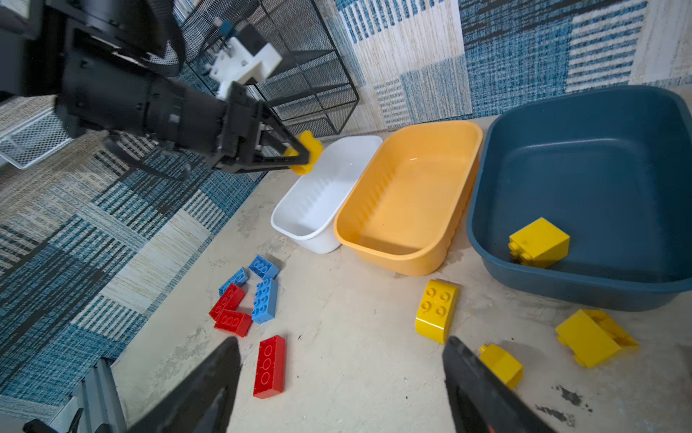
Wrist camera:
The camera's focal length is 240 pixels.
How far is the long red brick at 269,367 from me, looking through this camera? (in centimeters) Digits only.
32.4
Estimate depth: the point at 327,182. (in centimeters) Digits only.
56.1
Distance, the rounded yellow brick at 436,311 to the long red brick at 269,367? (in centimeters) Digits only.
22.7
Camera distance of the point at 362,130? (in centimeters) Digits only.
67.1
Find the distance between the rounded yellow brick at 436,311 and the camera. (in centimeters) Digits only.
26.6
